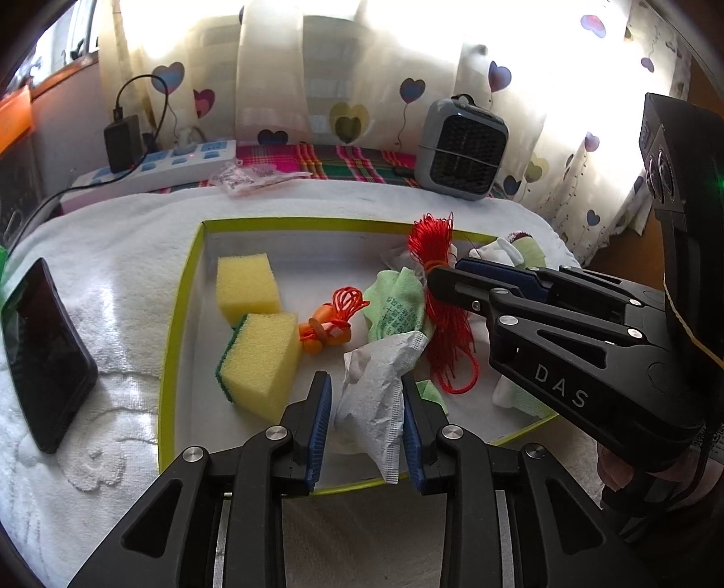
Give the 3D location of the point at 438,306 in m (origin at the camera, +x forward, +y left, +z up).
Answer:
(0.151, -0.043, 0.001)

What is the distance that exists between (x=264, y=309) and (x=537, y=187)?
2.191 ft

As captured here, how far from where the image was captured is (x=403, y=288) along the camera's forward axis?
151 mm

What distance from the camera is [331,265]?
7.32 inches

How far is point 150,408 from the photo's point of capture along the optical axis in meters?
0.107

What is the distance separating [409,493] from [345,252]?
0.499 feet

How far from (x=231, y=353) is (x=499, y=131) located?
37.0cm

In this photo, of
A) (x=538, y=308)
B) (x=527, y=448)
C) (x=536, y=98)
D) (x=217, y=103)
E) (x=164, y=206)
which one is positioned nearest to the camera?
(x=527, y=448)

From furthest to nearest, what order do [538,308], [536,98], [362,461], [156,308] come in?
[536,98], [156,308], [362,461], [538,308]

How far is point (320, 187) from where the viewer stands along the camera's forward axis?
0.275m

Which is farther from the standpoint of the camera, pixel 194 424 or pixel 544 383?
pixel 194 424

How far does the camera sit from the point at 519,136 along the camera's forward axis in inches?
15.12

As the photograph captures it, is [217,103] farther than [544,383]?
Yes

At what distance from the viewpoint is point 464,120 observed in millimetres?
262

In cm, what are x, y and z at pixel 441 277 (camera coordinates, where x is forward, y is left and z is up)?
(13.9, -4.1, 1.5)

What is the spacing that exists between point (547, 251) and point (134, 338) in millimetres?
416

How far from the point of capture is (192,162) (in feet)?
0.792

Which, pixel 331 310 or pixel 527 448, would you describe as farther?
pixel 331 310

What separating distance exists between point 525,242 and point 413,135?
30.9cm

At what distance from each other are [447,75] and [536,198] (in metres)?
0.399

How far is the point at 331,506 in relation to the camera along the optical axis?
104 millimetres

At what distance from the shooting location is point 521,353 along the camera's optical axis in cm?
7.8

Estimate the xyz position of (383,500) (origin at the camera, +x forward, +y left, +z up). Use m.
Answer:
(0.110, -0.010, -0.091)
